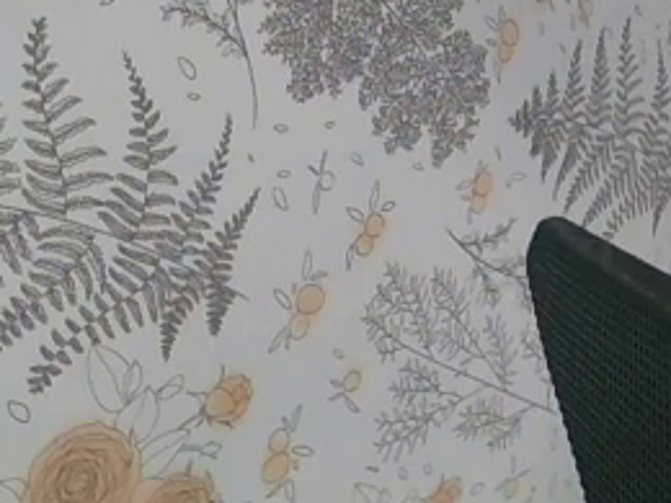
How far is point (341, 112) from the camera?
34.1 cm

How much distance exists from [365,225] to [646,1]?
18.8cm

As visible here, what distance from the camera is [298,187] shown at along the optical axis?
1.103 feet

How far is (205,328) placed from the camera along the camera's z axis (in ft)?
1.065

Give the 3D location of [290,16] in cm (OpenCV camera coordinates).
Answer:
(-1.4, -7.4, 31.5)

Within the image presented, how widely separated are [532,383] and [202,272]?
20.3cm

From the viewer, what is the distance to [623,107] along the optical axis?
463mm

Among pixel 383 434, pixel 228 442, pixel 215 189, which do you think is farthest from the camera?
pixel 383 434

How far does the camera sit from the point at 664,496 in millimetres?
110

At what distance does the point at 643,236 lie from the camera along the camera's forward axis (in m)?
0.504

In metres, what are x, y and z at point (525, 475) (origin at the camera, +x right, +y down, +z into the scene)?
(0.084, 0.099, 0.482)

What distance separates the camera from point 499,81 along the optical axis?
39.6 centimetres

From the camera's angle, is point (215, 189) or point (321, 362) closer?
point (215, 189)

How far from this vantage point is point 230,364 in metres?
0.336

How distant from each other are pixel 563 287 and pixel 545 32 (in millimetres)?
290

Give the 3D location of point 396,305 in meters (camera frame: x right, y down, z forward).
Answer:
(0.022, 0.019, 0.387)

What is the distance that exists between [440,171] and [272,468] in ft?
0.405

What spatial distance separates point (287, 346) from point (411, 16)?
4.82 inches

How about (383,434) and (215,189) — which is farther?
(383,434)

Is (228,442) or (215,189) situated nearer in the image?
(215,189)

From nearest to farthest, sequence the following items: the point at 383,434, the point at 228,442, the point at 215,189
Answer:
the point at 215,189 → the point at 228,442 → the point at 383,434

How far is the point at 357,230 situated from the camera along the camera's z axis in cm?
36.2

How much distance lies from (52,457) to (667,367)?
0.747 feet
